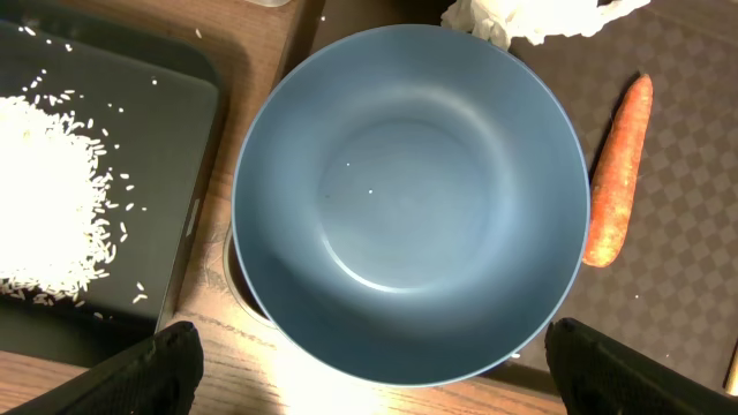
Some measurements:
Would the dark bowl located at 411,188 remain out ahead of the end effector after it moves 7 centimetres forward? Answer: yes
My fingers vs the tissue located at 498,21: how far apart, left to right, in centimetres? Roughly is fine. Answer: right by 8 centimetres
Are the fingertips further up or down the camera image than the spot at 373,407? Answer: up
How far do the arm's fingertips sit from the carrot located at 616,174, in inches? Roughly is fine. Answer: 9 inches
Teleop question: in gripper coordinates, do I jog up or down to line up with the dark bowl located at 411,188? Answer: down
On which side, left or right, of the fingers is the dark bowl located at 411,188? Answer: right
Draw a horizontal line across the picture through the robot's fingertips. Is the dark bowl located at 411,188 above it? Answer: yes
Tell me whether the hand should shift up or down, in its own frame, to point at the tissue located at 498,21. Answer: up
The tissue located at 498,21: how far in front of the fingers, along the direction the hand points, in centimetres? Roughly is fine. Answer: 19 centimetres
